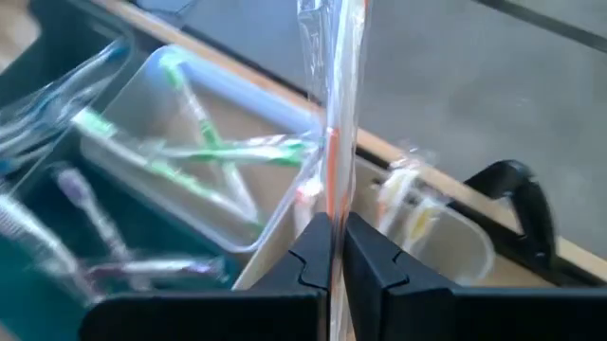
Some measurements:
> i need the depth for the spot at 392,188
A rough figure will do.
21 cm
> Check the photo: how much farther is the spot at 122,226 than the white bin at 432,223? A rough figure will do.
5 cm
> How far back from the spot at 200,271 is the spot at 142,102 along the optical axis? A rough figure will do.
7 cm
> I'd like to know the distance between the spot at 313,236 and the spot at 142,102. A rough figure will do.
27 cm
> Does the spot at 192,279 sit beyond the 9 cm mark from the camera?
Yes
